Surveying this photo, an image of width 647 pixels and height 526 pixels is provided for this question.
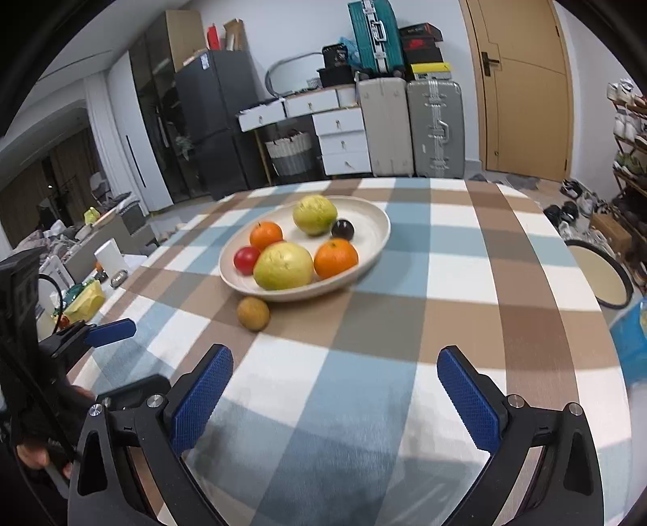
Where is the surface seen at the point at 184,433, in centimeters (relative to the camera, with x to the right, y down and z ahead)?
(-5.1, 5.2, 6.0)

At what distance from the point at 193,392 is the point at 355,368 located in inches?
4.54

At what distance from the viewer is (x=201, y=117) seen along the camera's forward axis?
1769 mm

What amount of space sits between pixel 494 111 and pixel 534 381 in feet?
8.177

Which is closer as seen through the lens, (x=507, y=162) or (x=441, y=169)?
(x=441, y=169)

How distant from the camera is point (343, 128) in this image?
5.170 feet

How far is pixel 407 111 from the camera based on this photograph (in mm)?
1353

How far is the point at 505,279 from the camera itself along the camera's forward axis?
197mm

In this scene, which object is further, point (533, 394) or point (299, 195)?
point (299, 195)

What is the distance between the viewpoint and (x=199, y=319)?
235mm

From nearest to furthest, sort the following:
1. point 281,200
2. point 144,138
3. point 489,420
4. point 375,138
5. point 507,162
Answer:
point 489,420, point 281,200, point 375,138, point 507,162, point 144,138

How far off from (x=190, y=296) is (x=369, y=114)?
1.723m

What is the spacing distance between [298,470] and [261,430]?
39 millimetres

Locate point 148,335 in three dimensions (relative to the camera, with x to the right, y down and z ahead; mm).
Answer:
(-222, 65, 228)

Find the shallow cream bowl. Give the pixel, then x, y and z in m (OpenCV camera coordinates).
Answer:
[375, 226], at (0.048, -0.063, 0.286)

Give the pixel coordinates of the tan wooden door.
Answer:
[525, 89]

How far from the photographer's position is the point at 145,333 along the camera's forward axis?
0.231 meters

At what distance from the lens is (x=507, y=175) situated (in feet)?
5.780

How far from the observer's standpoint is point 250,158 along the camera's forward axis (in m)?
2.094
